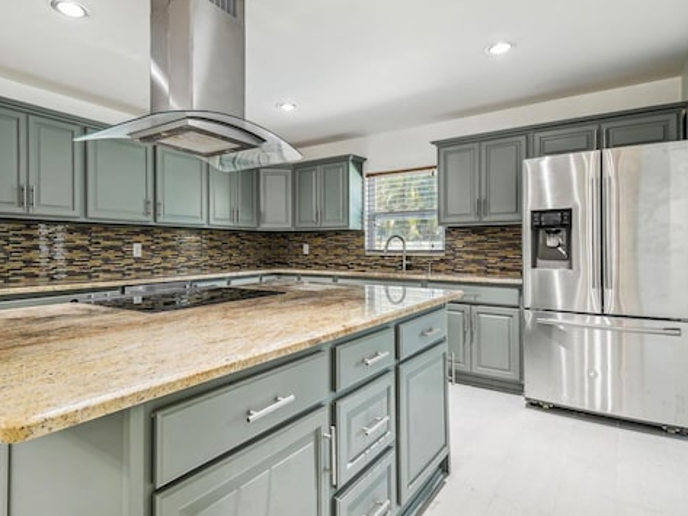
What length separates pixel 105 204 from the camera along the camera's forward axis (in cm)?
348

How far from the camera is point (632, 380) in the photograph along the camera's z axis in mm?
3067

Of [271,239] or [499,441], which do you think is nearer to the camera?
[499,441]

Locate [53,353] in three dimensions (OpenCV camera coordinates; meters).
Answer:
(-0.73, 0.24, 1.04)

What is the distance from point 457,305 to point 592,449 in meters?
1.42

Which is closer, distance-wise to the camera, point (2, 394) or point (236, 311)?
point (2, 394)

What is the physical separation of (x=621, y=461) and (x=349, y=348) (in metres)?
2.00

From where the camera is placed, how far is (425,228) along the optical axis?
480 cm

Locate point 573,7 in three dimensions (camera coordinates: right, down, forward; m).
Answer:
(1.23, -1.35, 2.46)

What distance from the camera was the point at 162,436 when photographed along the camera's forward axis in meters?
0.89

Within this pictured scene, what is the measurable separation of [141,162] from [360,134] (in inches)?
96.9

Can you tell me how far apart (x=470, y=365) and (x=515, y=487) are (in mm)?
1598

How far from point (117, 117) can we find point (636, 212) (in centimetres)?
422

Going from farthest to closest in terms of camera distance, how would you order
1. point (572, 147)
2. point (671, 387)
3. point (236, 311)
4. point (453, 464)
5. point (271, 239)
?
point (271, 239) → point (572, 147) → point (671, 387) → point (453, 464) → point (236, 311)

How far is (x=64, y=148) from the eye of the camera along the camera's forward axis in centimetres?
319

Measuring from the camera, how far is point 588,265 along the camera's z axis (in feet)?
10.3

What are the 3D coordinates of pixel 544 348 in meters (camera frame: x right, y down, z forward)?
(1.41, 0.63, 3.33)

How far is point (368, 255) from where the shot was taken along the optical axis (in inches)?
203

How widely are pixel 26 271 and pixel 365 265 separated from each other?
335 centimetres

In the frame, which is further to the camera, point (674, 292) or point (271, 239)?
point (271, 239)

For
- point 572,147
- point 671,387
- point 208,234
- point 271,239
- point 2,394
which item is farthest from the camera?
point 271,239

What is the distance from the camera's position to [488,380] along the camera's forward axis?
3838mm

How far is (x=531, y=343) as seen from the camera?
3.37 m
